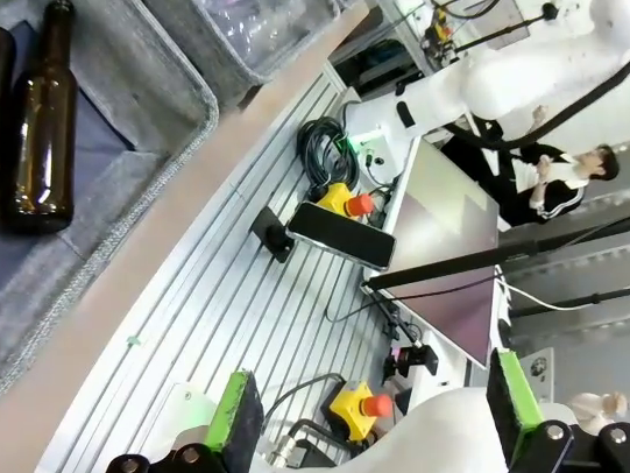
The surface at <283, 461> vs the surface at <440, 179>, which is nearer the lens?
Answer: the surface at <283, 461>
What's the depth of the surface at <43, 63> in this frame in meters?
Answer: 0.250 metres
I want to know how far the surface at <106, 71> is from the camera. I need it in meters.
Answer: 0.316 metres
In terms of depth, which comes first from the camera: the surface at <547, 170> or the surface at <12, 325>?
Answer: the surface at <12, 325>
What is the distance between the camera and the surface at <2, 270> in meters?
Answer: 0.236 metres
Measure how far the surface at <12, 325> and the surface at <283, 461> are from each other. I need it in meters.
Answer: 0.426 metres
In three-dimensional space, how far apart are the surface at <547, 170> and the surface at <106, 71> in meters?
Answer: 2.469 metres
